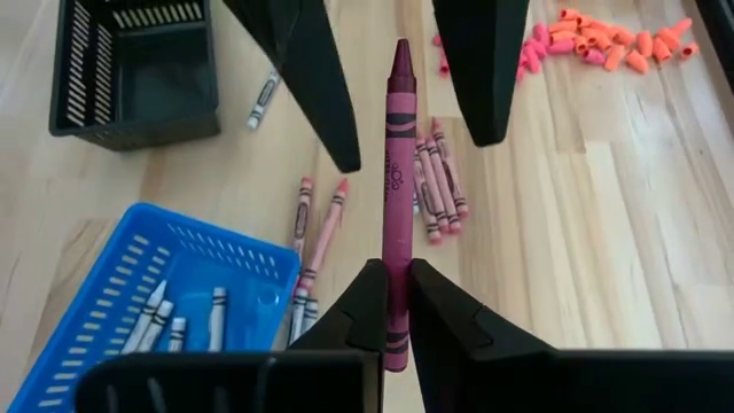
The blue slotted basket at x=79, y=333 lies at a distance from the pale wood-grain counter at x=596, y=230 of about 14.4 inches.
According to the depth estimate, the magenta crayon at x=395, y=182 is 4.0 inches from the camera.
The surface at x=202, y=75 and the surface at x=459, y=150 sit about 9.3 inches from each other.
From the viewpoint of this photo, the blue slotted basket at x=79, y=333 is 8.4 inches away.
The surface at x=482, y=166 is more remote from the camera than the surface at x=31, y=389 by 4.7 inches.
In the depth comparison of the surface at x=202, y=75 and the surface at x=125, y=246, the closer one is the surface at x=125, y=246.
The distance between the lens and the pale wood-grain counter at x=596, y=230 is 11.7 inches.
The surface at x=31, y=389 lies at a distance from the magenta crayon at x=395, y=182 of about 9.0 inches.
